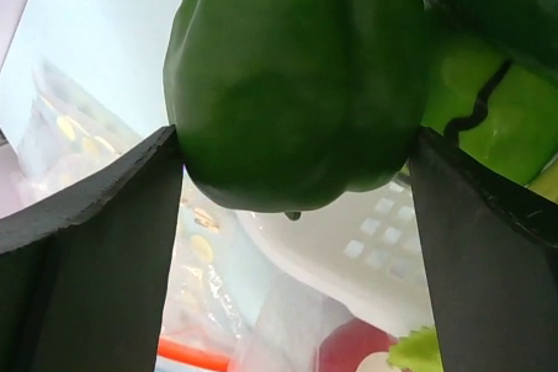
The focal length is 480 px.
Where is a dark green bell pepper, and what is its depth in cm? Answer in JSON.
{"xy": [297, 36], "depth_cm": 10.4}
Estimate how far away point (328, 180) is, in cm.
11.8
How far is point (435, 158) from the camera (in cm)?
10.8
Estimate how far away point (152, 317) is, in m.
0.109
